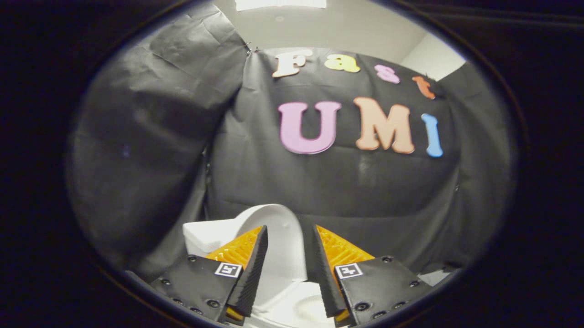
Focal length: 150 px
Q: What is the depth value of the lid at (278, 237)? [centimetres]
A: approximately 42.9 centimetres
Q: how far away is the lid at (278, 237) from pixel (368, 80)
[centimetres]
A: approximately 101.9 centimetres
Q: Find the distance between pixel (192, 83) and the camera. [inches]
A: approximately 16.3 inches
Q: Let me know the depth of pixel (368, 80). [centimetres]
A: approximately 65.8 centimetres
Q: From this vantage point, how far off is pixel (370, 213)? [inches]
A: approximately 24.4 inches
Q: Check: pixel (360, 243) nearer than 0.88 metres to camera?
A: yes
